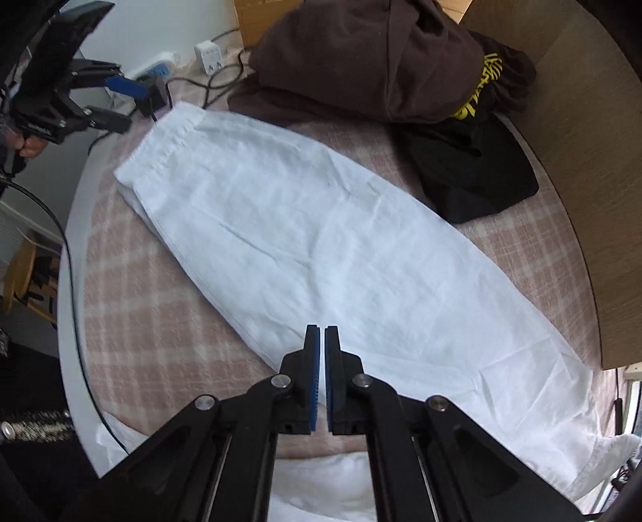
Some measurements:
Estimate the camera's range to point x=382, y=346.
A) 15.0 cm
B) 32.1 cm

A)

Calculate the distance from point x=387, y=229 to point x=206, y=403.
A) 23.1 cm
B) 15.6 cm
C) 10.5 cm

B)

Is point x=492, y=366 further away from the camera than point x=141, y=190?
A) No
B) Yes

A)

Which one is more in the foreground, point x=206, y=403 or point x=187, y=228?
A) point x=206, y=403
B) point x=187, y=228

A)

